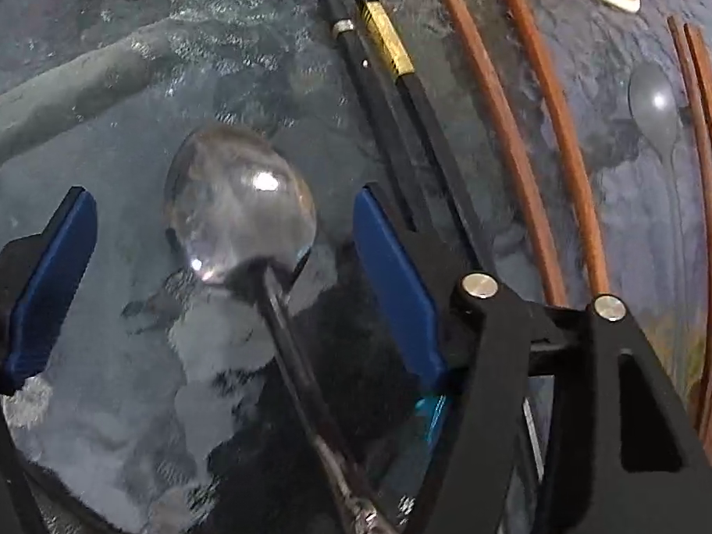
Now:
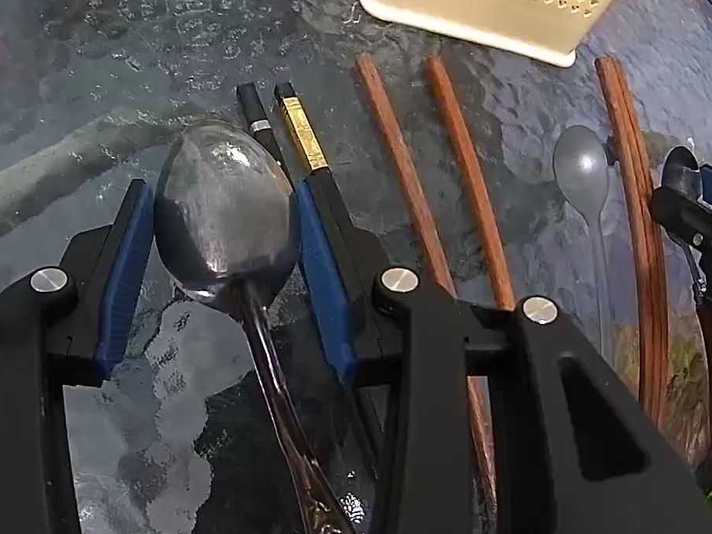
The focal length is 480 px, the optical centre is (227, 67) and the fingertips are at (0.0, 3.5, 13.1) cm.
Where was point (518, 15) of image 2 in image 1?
out of view
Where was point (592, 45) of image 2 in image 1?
[652, 0]
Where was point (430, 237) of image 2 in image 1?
[519, 154]
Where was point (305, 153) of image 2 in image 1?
[390, 56]
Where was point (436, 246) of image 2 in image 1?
[525, 163]
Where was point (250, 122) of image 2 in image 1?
[332, 22]
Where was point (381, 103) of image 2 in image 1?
[463, 16]
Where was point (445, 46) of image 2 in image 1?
out of view
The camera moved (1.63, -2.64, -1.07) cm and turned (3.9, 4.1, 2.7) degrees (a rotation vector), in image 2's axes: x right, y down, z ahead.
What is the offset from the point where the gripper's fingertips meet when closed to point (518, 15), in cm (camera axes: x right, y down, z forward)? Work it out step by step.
Same point in image 1: out of view, so can't triangulate
Depth by eye: about 21.1 cm
Right of the camera: about 14.9 cm
Down from the camera: about -2.7 cm
From the fingertips = (right, down, depth) - fingertips = (14.9, -2.7, 21.1) - (0.0, 3.5, 13.1) = (14.9, -6.2, 8.0) cm
Between the fingers? no
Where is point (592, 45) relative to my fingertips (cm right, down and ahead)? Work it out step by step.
Same point in image 1: (652, 0)
Lens distortion: too large to triangulate
Depth by eye: about 24.1 cm
Right of the camera: about 23.3 cm
Down from the camera: about -1.4 cm
From the fingertips = (right, down, depth) - fingertips = (23.3, -1.4, 24.1) - (0.0, 3.5, 13.1) = (23.3, -4.9, 11.0) cm
Between the fingers? no
